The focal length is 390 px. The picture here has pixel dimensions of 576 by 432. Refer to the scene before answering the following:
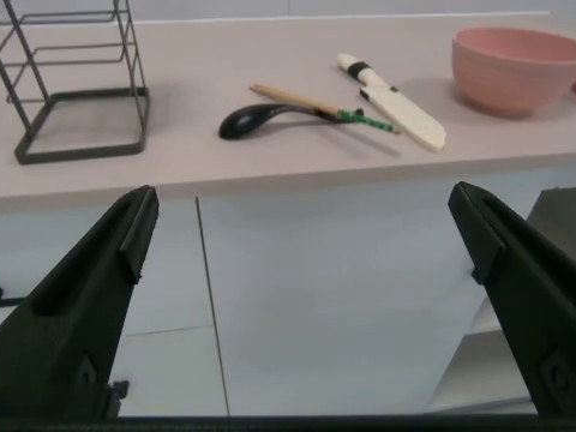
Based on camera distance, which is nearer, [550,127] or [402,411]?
[550,127]

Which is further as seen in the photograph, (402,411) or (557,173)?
(402,411)

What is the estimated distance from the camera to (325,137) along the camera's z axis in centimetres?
42.1

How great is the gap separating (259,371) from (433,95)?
1.514 ft

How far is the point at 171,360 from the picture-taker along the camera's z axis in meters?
0.537

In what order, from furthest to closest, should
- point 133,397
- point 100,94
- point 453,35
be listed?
1. point 453,35
2. point 133,397
3. point 100,94

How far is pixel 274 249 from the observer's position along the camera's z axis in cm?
43.5

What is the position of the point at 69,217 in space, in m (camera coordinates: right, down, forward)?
(-0.208, 0.002, 0.367)

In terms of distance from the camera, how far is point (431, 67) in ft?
2.009

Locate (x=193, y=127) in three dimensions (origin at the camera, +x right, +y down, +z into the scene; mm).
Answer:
(-105, -97, 434)

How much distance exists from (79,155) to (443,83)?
0.474m

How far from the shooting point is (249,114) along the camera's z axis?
40.8cm

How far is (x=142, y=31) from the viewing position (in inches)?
29.44

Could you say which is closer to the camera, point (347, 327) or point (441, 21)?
point (347, 327)

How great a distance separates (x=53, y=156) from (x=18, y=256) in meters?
0.111

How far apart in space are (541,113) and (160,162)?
452mm

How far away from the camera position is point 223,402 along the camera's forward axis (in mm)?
635

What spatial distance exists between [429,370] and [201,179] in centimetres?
54.8

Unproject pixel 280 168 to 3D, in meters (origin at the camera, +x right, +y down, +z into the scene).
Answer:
(-0.008, -0.044, 0.370)

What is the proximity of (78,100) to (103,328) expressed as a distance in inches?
18.96

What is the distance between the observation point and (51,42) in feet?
2.237

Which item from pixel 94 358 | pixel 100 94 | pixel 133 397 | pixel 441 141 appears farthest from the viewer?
pixel 133 397

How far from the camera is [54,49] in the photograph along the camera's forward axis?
0.647 meters
